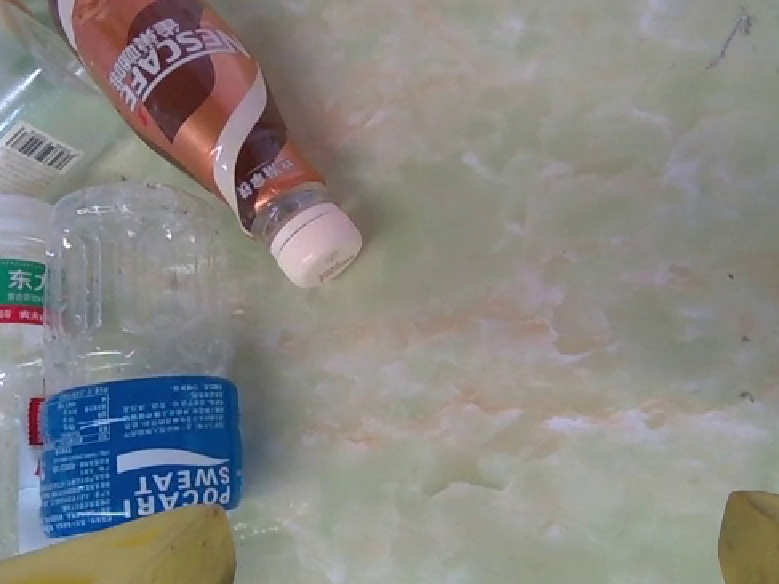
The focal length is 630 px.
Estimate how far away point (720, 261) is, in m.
0.22
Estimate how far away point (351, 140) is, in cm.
27.0
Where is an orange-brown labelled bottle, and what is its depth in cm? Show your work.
Pixel: (173, 68)
Opposite edges: (158, 151), (258, 66)
Size in the image = √((258 - 158)² + (151 - 66)²) = 131 px
Physical size ≈ 5.2 cm
Depth = focal length × physical size / size in the image = 630 × 5.2 / 131 = 25.0 cm
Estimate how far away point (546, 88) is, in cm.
25.2
